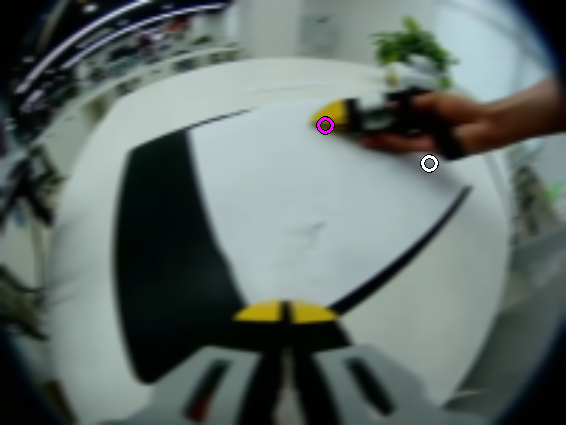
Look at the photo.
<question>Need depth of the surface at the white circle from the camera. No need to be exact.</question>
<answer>approximately 22cm</answer>
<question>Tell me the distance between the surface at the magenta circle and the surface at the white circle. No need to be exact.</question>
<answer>approximately 17cm</answer>
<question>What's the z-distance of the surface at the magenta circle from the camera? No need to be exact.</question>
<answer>approximately 24cm</answer>
